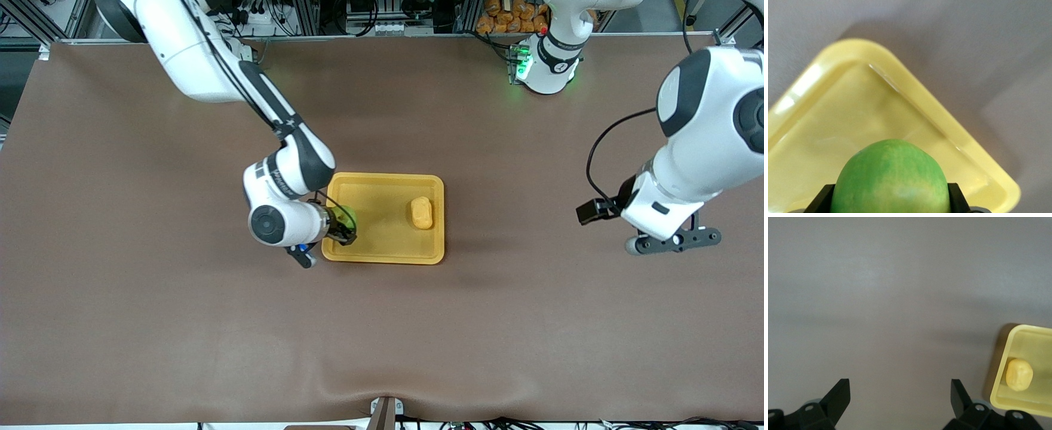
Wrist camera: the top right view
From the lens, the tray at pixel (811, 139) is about 21.0 cm away.
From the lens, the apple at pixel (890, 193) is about 10.9 cm away.
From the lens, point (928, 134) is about 21.5 cm away.
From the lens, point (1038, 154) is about 24.9 cm away.
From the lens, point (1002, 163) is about 25.0 cm away.
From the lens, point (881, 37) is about 17.1 cm away.
